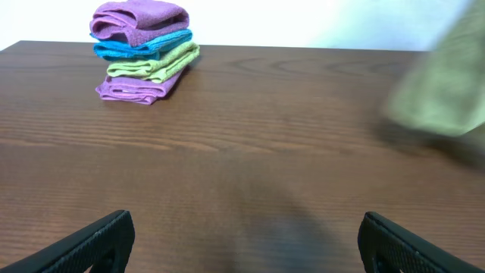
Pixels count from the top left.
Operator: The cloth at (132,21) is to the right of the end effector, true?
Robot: no
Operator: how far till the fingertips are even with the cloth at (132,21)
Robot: 33.1 centimeters
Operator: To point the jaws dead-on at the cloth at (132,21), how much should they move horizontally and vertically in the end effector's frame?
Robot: 16.7 centimeters left, 6.6 centimeters up
